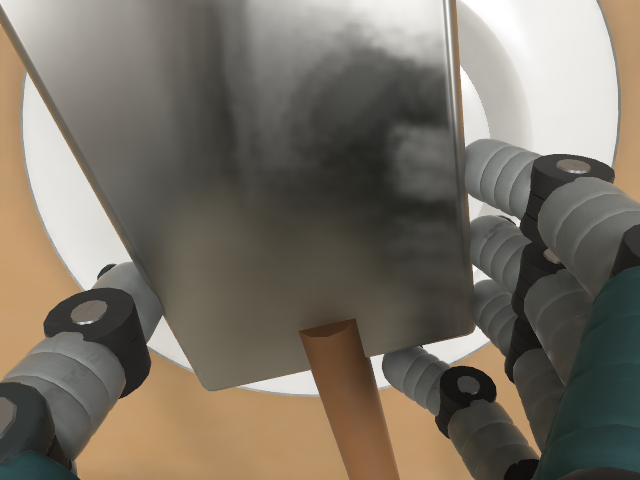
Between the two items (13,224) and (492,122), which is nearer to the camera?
(492,122)

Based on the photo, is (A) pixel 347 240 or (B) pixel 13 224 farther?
(B) pixel 13 224

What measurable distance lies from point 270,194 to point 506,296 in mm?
75

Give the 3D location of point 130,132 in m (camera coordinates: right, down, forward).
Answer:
(-0.042, -0.024, 0.107)

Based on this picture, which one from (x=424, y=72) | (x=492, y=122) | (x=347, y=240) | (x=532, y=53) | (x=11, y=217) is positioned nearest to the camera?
(x=424, y=72)

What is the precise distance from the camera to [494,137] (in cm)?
22.2

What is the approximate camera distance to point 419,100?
10.8cm

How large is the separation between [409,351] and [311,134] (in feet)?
0.26

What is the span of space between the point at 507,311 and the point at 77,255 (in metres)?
0.19

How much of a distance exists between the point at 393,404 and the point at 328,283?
0.708 ft

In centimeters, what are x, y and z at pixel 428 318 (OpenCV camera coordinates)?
(3.2, 2.3, 14.5)

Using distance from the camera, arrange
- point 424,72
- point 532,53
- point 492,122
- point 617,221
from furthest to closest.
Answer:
point 492,122
point 532,53
point 424,72
point 617,221

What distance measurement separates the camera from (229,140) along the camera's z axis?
0.11m

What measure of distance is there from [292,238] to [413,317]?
1.81 inches

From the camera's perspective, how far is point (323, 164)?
0.377 ft

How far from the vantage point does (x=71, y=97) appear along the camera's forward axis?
10.2cm

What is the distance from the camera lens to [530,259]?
0.12 metres

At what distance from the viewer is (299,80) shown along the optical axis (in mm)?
104

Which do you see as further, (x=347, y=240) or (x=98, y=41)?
(x=347, y=240)

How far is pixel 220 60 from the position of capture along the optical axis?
100 millimetres

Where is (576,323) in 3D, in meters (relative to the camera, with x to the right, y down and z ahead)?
(0.051, 0.017, 0.097)

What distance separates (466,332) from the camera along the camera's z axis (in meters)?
0.15

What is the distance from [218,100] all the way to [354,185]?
3.7cm
